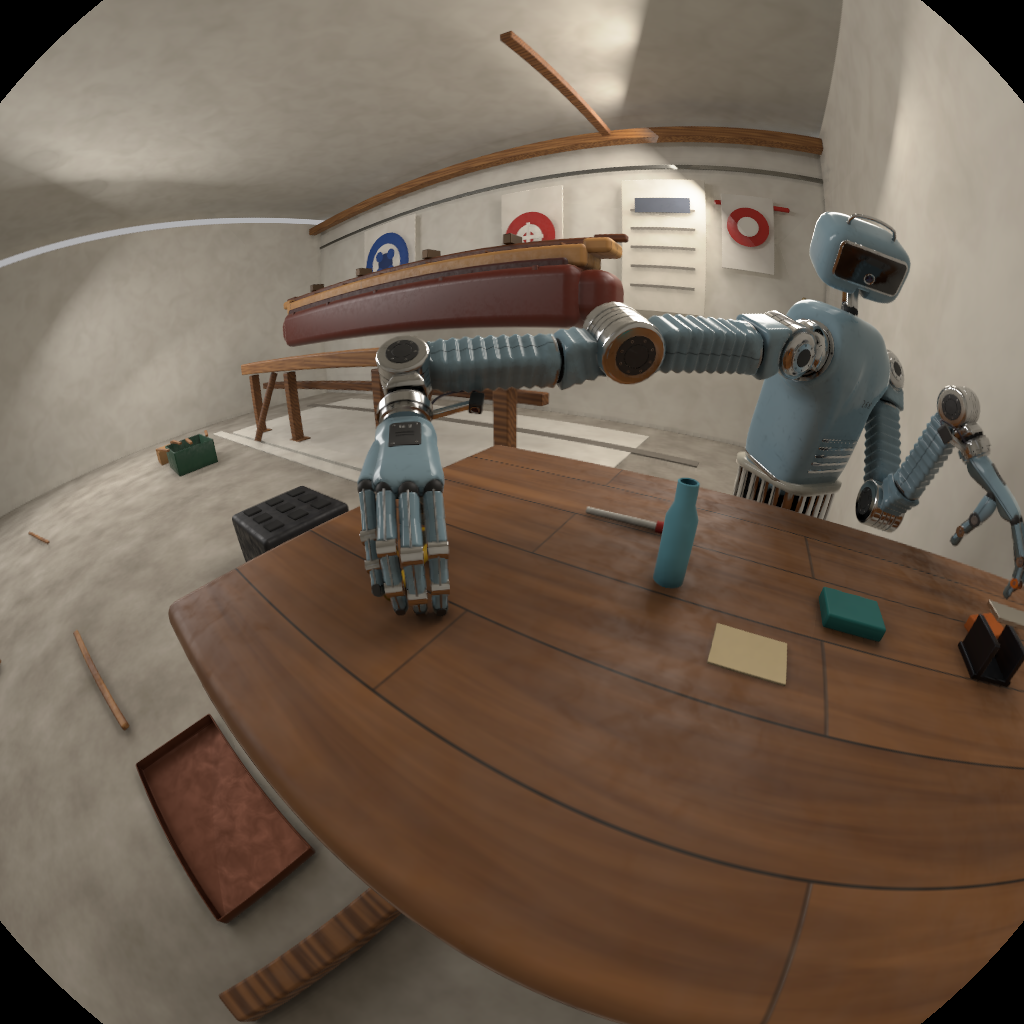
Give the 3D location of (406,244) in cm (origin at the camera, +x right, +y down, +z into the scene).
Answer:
(-159.4, -404.2, 487.7)

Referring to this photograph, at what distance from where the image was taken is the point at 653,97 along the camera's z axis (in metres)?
2.185

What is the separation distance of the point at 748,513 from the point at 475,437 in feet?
10.960

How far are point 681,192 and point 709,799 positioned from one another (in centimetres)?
468.3

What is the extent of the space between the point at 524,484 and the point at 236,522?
1.618 m

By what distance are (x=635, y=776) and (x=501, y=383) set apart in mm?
444

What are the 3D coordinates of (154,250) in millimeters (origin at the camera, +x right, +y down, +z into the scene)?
(-5631, -4119, 3368)

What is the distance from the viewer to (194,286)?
4.255 m

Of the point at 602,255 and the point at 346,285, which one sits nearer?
the point at 602,255

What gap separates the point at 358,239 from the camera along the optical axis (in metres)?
5.427

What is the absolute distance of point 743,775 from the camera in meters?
0.189

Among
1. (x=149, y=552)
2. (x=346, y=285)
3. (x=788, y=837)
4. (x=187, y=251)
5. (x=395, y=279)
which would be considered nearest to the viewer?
(x=788, y=837)

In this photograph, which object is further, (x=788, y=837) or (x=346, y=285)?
(x=346, y=285)

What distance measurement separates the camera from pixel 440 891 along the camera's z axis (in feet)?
0.450

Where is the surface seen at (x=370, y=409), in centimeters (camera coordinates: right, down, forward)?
(-199.0, -144.2, 519.1)

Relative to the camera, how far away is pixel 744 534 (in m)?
0.481

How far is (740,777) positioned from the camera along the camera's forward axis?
7.41 inches

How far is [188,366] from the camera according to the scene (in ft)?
15.372

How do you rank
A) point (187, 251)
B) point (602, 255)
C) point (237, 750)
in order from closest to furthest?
point (237, 750), point (602, 255), point (187, 251)

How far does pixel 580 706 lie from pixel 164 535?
117.43 inches

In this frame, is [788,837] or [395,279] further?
[395,279]

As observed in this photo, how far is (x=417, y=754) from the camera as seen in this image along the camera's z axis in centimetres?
22.0

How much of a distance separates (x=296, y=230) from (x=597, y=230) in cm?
581.4
